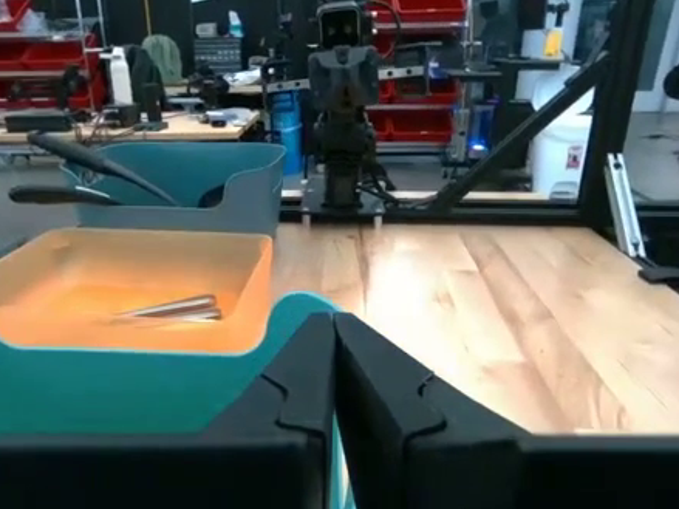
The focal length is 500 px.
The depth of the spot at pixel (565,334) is 0.49 m.
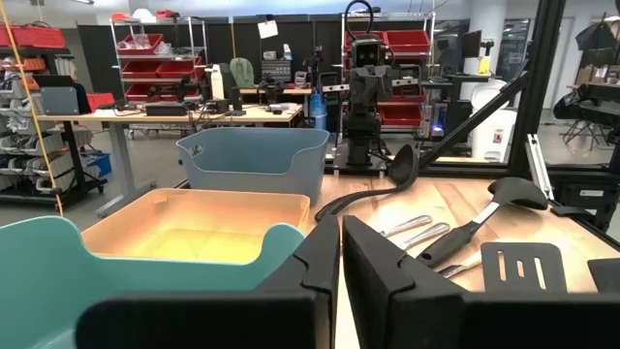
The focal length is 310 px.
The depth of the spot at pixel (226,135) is 0.71 m.
